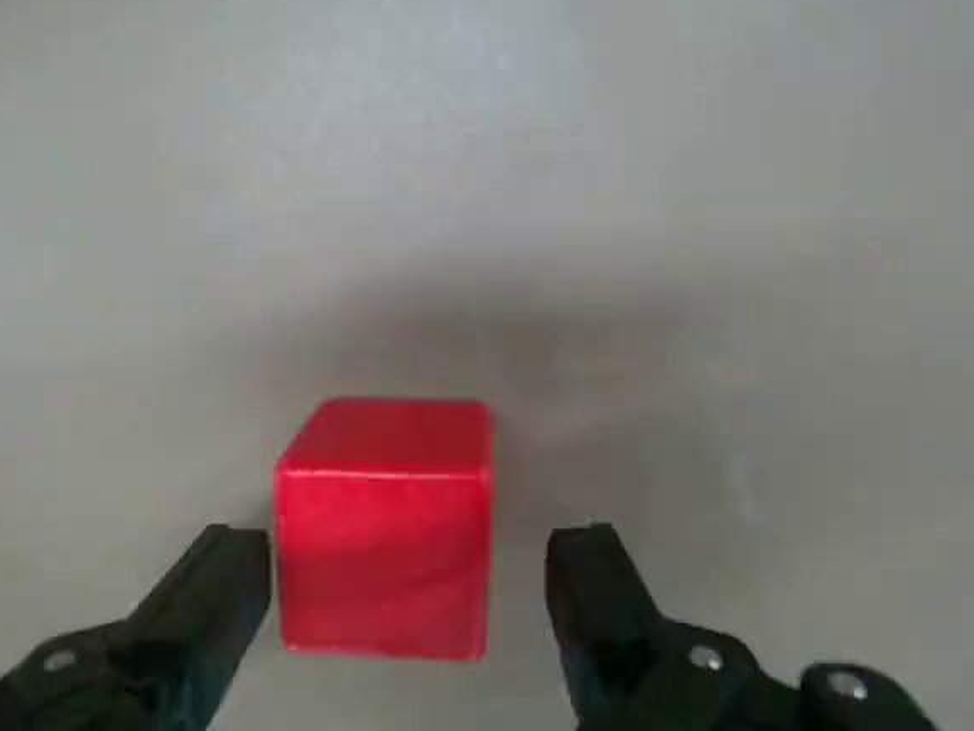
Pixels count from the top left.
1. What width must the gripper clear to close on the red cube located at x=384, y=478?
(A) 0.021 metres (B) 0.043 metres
B
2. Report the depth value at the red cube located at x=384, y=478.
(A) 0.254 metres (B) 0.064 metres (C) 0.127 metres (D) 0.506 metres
C
